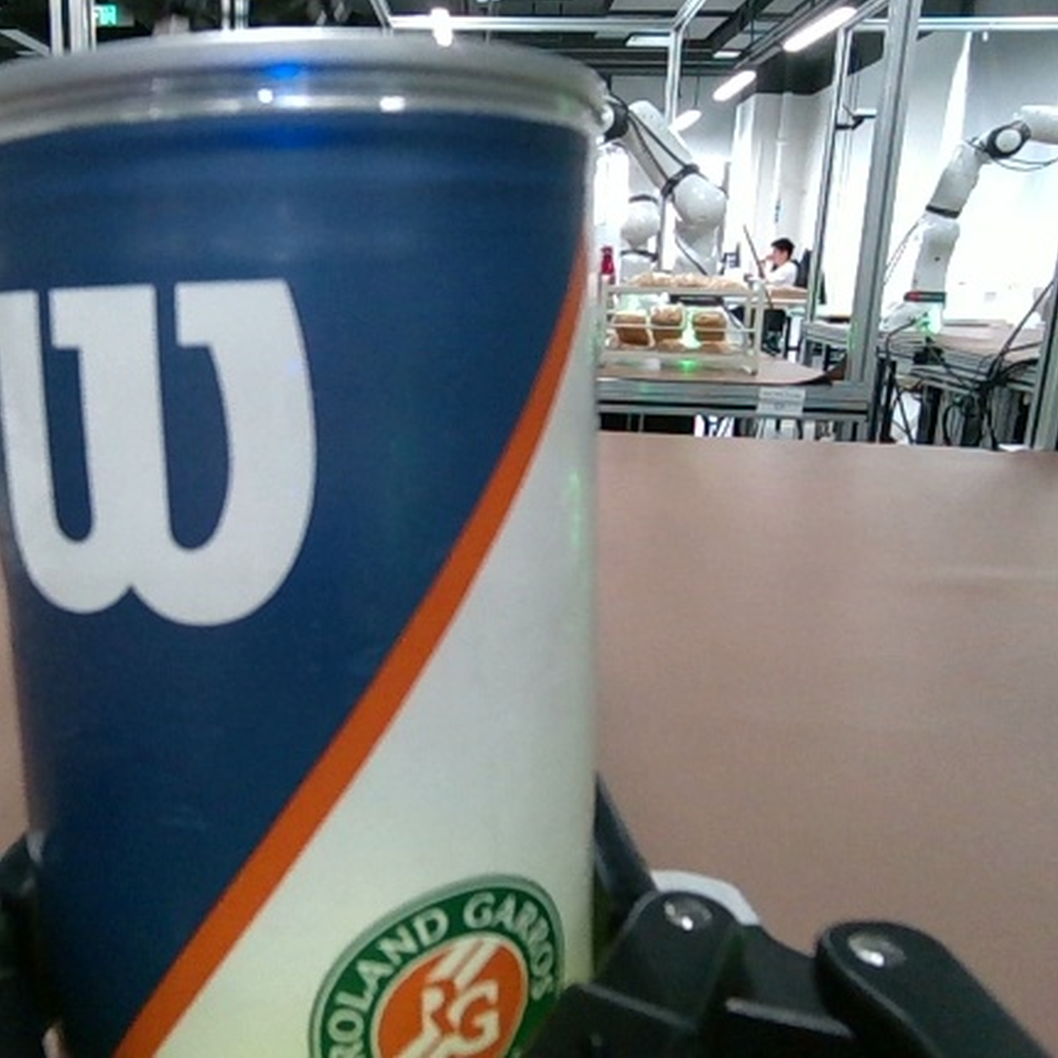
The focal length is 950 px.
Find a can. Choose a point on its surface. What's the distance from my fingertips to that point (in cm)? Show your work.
Where the fingertips would meet: pixel (340, 839), depth ≈ 16.4 cm
Can: pixel (281, 273), depth ≈ 8.0 cm
Ahead = object depth - fingertip depth = 8.0 - 16.4 = -8.4 cm
Right of the fingertips ≈ 0.0 cm
Down from the fingertips ≈ -8.0 cm
Total distance = sqrt(ahead^2 + right^2 + down^2) = sqrt((-8.4)^2 + 0.0^2 + (-8.0)^2) = 11.6 cm
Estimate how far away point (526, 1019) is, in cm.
10.3
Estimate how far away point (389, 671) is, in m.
0.089
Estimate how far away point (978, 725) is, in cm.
42.6
